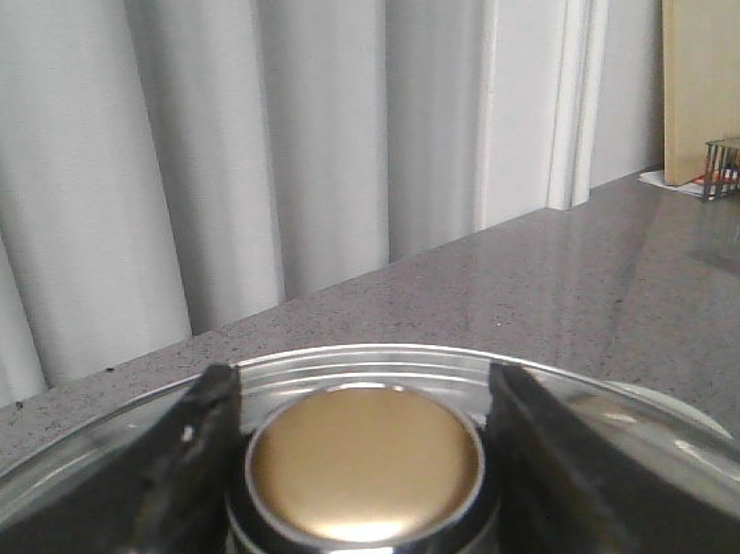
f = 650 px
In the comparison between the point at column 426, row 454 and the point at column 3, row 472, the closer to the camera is the point at column 426, row 454.
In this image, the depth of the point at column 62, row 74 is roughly 0.436 meters.
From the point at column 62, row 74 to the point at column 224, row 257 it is 0.201 meters.
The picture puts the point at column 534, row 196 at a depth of 0.775 meters.
